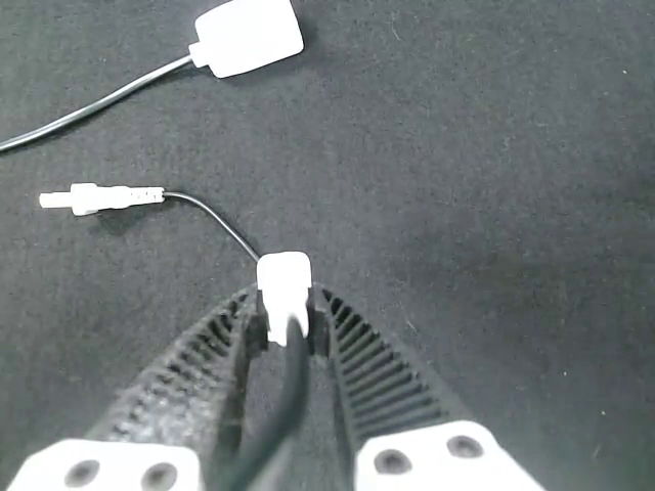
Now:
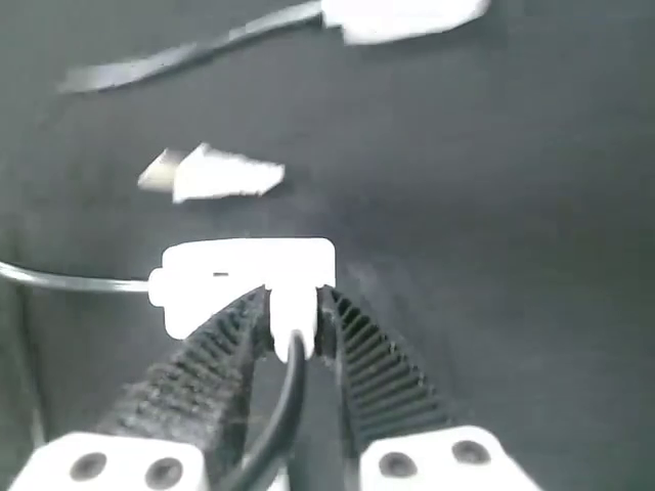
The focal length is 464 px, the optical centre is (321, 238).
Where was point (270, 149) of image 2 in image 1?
[156, 174]
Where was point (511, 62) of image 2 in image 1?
[350, 73]
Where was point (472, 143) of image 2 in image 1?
[329, 139]
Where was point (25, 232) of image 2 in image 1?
out of view
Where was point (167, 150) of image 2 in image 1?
[64, 191]
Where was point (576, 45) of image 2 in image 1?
[401, 51]
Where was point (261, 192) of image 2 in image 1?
[149, 211]
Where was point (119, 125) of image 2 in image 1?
[23, 177]
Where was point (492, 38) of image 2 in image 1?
[332, 57]
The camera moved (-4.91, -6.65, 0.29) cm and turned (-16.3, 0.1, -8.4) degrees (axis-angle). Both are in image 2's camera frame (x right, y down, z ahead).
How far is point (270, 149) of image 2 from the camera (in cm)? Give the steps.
In image 1: (156, 174)
Lens distortion: small
Corrected for the turn = (156, 174) rotated by (16.3, -0.1, 8.4) degrees = (162, 3)
Shift in y = 3 - 149 = -146 px
Pixels from centre = 3 - 238 = -235 px
Depth = (focal length * move down - pixels from centre * move ahead) / shift = (464 * (-6.65) - (-235) * 0.29) / (-146) = (-3085.6 - (-68.15)) / (-146) = -3017.45 / (-146) = 20.7 cm
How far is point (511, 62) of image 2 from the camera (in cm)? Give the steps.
In image 1: (350, 73)
Lens distortion: small
Corrected for the turn = (350, 73) rotated by (16.3, -0.1, 8.4) degrees = (392, -90)
Shift in y = -90 - 62 = -152 px
Pixels from centre = -90 - 238 = -328 px
Depth = (focal length * move down - pixels from centre * move ahead) / shift = (464 * (-6.65) - (-328) * 0.29) / (-152) = (-3085.6 - (-95.12)) / (-152) = -2990.48 / (-152) = 19.7 cm
